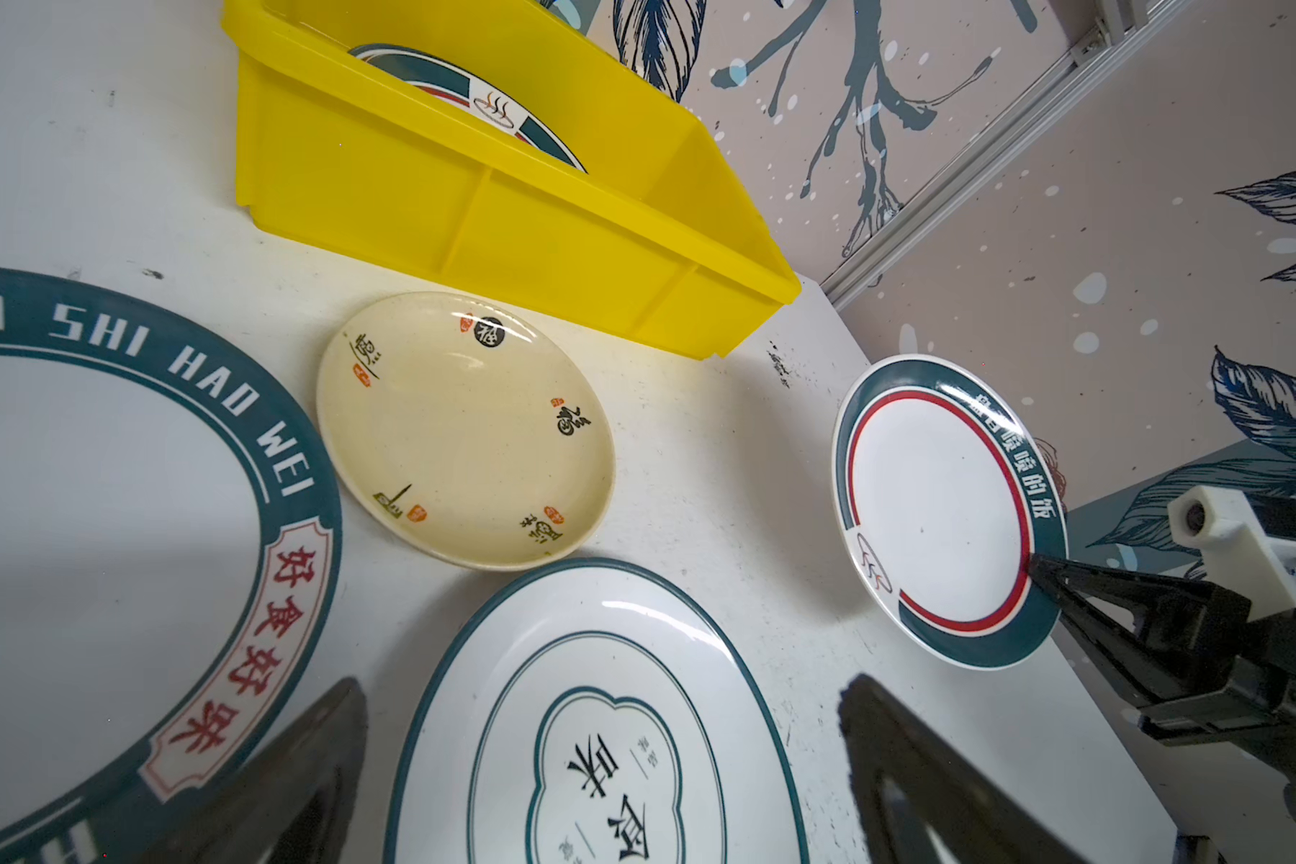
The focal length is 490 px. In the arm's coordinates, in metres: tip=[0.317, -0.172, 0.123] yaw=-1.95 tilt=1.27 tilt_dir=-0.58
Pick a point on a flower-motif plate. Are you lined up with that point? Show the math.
Flower-motif plate: at (587, 747)
Going straight down, the gripper lands at: (430, 784)
Error right in the picture ≈ 0.064 m
Error up in the picture ≈ 0.017 m
Picture right, in the arm's axes = (cos(yaw), sin(yaw)) = (cos(-1.95), sin(-1.95)) = (-0.370, -0.929)
Picture up, in the arm's axes = (-sin(yaw), cos(yaw)) = (0.929, -0.370)
Move = error right × picture right + error up × picture up = 0.064 × (-0.370, -0.929) + 0.017 × (0.929, -0.370) = (-0.008, -0.066) m
Goal = tip + move = (0.317, -0.172) + (-0.008, -0.066) = (0.309, -0.238) m
Distance to move = √((-0.008)² + (-0.066)²) = 0.066 m
Lined up (within 0.02 m)? 0.066 ≥ 0.02, so no
